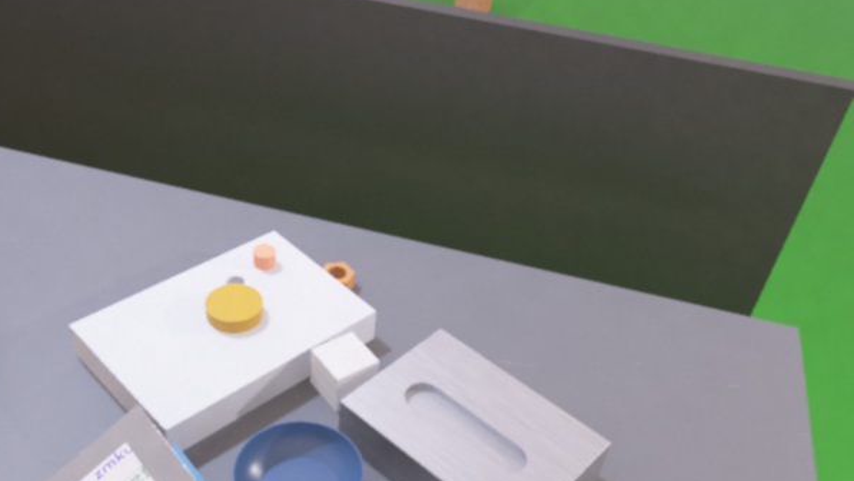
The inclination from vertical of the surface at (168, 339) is 90 deg.
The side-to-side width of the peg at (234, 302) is 0.043 m.
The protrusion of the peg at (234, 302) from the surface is 0.012 m.
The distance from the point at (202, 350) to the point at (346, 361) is 0.104 m.
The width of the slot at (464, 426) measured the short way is 0.026 m.
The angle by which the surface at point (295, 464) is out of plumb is 88 deg.
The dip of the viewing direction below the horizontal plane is 37 deg.
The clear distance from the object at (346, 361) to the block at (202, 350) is 0.006 m.
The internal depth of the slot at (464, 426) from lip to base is 0.006 m.
